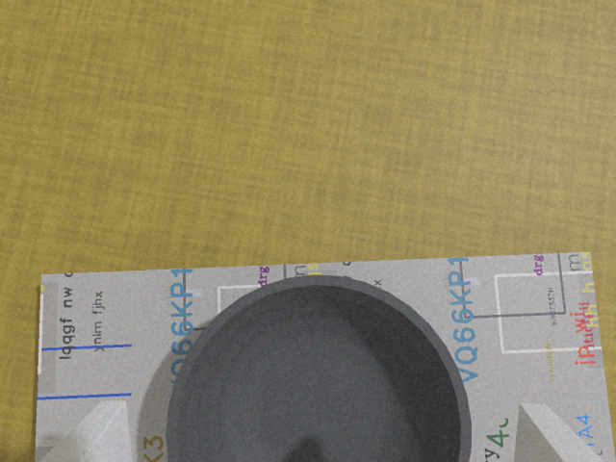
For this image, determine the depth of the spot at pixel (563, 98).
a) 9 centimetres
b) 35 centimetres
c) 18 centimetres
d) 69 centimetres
c
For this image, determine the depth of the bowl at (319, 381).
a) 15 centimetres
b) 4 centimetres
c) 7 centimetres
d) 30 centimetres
a
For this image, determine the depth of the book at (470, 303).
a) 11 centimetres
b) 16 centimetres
b
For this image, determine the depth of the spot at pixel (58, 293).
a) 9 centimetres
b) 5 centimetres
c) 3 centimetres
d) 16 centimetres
d
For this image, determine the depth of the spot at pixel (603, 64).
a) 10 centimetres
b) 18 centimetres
b
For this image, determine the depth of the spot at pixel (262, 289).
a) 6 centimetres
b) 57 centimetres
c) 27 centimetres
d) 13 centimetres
d
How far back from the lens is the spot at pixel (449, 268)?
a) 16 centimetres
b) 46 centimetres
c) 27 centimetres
a
